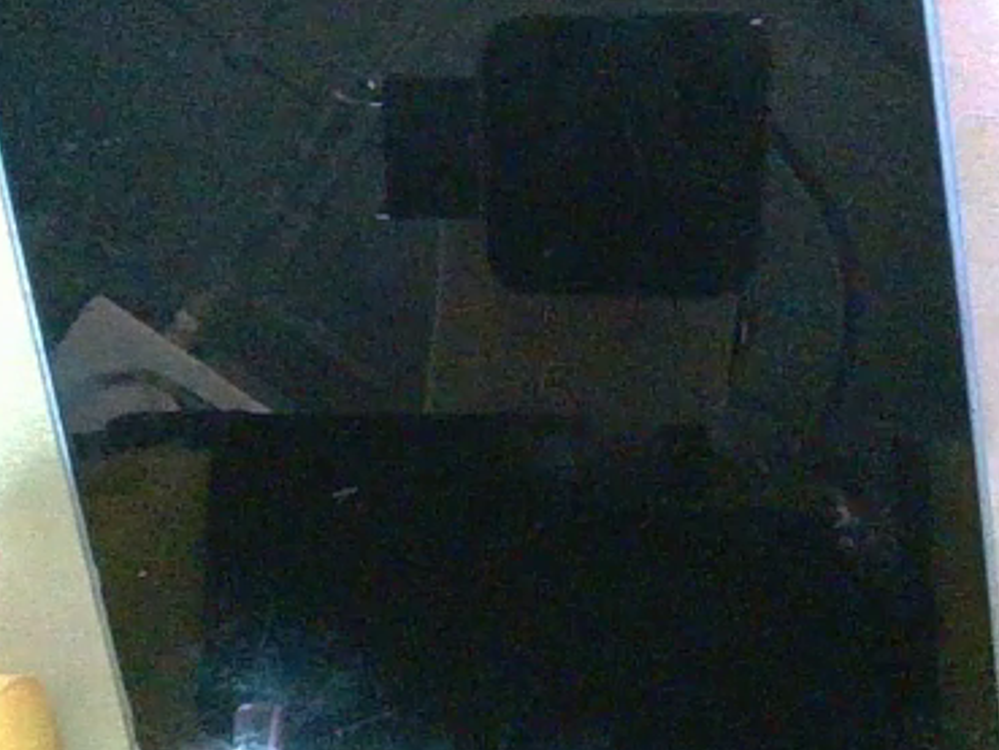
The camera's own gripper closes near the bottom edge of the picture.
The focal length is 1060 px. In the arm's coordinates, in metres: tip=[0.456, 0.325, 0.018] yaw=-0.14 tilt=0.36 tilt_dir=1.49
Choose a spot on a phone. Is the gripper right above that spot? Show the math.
Phone: pixel (469, 410)
Spot straight below the gripper: (549, 715)
Error right in the picture: about -0.006 m
Error up in the picture: about 0.027 m
Picture right, in the arm's axes = (cos(yaw), sin(yaw)) = (cos(-0.14), sin(-0.14)) = (0.990, -0.140)
Picture up, in the arm's axes = (-sin(yaw), cos(yaw)) = (0.140, 0.990)
Move = error right * picture right + error up * picture up = -0.006 * (0.990, -0.140) + 0.027 * (0.140, 0.990) = (-0.002, 0.028) m
Target = tip + move = (0.456, 0.325) + (-0.002, 0.028) = (0.454, 0.353) m
Length of the move = sqrt((-0.002)^2 + 0.028^2) = 0.028 m
Lined up (within 0.02 m)? 0.028 >= 0.02, so no
